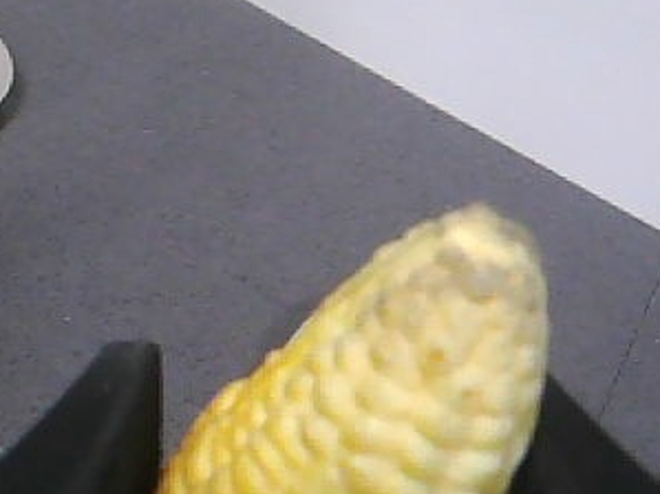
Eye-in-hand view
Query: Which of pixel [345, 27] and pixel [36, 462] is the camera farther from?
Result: pixel [345, 27]
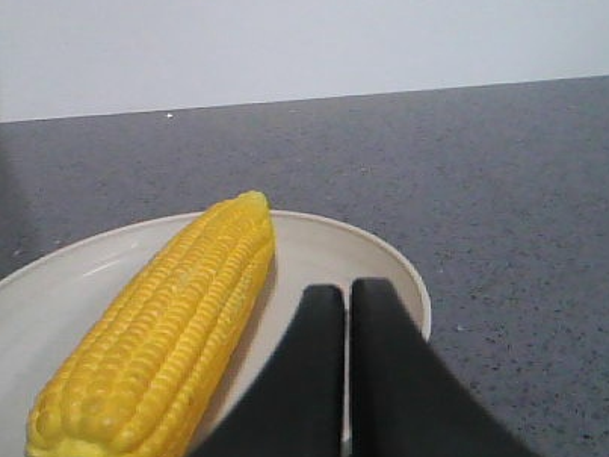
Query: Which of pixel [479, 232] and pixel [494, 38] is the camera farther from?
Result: pixel [494, 38]
